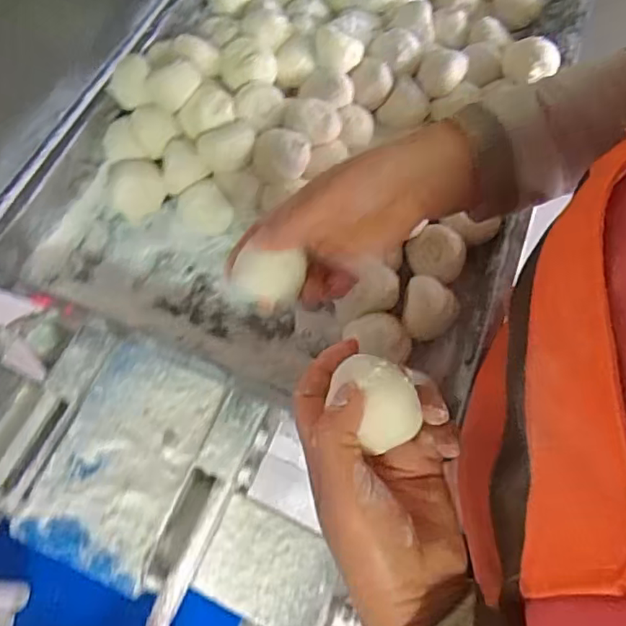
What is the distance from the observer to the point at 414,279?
0.464 metres

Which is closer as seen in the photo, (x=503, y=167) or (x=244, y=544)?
(x=503, y=167)

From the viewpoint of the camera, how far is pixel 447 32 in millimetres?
561

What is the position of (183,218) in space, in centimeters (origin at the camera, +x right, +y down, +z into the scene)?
(-11.4, -8.5, 50.3)

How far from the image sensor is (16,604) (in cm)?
44.7

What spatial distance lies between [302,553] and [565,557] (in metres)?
0.282

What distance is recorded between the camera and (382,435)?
11.25 inches

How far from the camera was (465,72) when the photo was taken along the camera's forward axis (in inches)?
20.64

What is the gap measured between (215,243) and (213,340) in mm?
90

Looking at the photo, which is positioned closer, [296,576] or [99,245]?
[296,576]

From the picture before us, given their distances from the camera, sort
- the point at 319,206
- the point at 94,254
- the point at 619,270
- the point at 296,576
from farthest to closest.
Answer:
1. the point at 94,254
2. the point at 296,576
3. the point at 319,206
4. the point at 619,270

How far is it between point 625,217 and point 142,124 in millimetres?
397

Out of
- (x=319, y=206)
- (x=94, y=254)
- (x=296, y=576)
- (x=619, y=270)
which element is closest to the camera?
(x=619, y=270)

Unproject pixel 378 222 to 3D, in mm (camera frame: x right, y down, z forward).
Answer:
(42, -59, 366)

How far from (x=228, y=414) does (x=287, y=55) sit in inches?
12.86

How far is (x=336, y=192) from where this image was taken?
349 mm

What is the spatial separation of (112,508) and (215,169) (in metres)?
0.274

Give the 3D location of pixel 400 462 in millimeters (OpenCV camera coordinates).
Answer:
(45, 76, 312)

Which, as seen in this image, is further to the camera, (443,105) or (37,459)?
(443,105)

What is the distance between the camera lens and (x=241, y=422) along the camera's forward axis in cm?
45.7

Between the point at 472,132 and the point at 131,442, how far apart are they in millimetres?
336

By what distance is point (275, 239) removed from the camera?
1.185ft

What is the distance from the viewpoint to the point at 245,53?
0.501m
